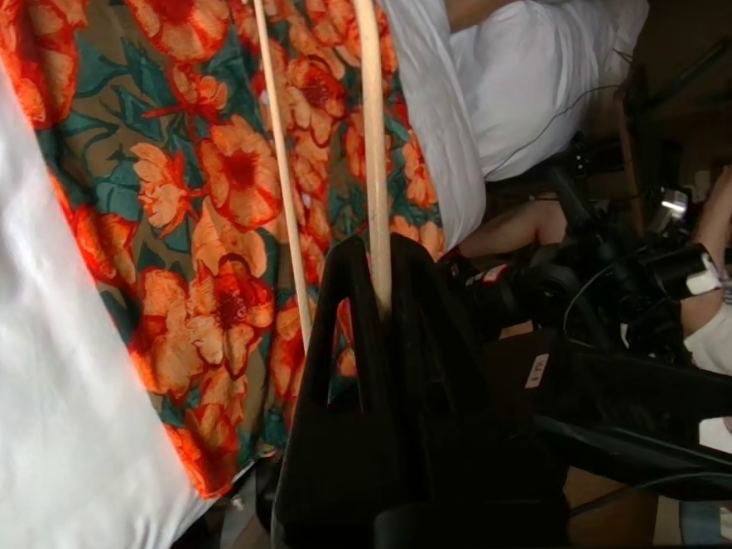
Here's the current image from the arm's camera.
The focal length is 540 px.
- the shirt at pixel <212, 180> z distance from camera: 17 inches
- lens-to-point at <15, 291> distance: 12 inches
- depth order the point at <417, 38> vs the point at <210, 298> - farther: The point at <417, 38>
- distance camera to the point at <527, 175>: 59 inches
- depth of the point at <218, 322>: 17 inches
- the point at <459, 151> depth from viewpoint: 34 inches
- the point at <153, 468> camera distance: 15 inches
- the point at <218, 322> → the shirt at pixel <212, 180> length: 5 inches
